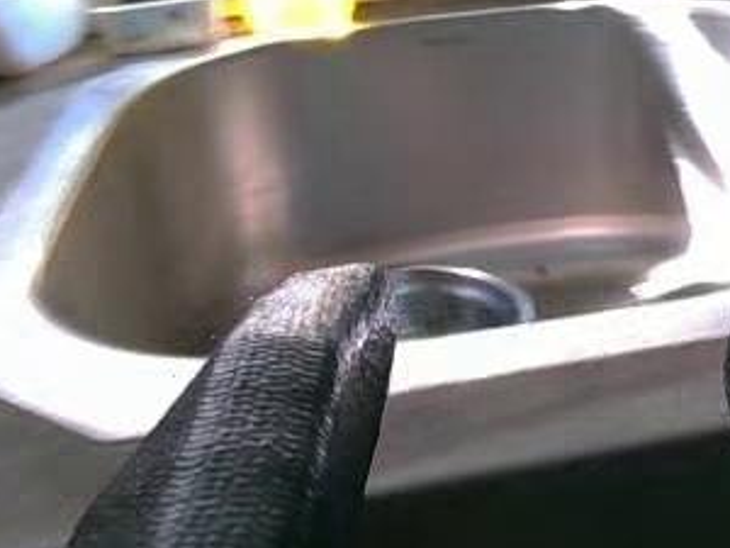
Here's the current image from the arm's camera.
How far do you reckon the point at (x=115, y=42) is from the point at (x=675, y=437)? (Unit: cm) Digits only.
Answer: 54.0
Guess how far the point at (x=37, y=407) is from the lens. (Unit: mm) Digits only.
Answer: 268
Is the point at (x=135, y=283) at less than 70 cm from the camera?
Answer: yep
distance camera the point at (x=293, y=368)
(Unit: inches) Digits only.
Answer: 3.0
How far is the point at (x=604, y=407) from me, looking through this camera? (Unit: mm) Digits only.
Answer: 230
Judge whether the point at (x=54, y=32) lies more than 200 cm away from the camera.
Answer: nope
